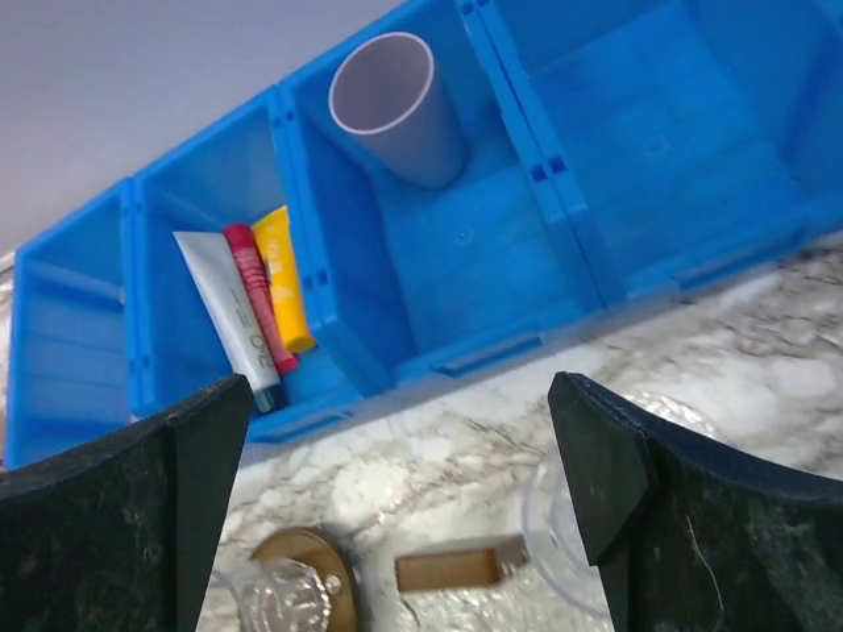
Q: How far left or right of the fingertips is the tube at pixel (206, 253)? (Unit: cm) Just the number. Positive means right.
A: -17.5
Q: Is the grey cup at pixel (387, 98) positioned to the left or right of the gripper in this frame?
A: left
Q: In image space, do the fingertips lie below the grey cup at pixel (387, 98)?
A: yes
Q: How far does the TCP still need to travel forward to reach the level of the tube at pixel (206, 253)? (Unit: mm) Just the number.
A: 246
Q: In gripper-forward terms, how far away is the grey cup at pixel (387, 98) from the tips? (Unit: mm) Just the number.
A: 292
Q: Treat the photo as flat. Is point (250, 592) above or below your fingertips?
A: below
